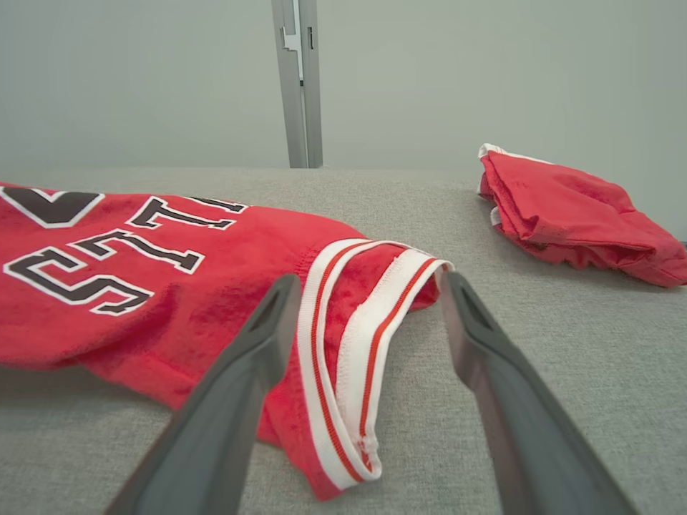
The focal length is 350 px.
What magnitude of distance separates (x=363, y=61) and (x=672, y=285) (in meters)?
0.596

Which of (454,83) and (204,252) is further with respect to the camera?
(454,83)

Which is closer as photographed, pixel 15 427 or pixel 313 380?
pixel 313 380

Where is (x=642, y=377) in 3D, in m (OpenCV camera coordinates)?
(0.178, 0.072, 0.199)

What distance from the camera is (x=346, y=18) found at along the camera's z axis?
0.613 meters

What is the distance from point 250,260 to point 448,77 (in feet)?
2.052

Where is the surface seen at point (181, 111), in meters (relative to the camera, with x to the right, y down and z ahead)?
(-0.323, -0.290, 0.705)

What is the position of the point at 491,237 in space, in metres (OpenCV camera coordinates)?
(0.131, -0.018, 0.309)

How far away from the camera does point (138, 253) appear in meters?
0.203

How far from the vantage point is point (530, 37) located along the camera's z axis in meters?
0.607

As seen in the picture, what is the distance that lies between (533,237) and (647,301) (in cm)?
10.5

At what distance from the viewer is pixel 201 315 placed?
185 millimetres

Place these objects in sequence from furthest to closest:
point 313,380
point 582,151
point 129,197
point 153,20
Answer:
point 582,151
point 153,20
point 129,197
point 313,380

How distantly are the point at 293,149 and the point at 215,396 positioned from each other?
73.2 centimetres

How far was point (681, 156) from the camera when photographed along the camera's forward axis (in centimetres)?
70.7

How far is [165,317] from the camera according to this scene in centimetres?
18.3

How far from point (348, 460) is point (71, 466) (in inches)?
5.22

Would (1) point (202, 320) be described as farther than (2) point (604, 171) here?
No

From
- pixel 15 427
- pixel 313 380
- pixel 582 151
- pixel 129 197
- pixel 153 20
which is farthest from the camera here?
pixel 582 151

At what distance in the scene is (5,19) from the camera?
61.4cm

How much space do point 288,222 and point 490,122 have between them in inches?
25.01

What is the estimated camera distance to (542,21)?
0.591 meters

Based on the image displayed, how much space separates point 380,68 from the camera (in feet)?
2.155
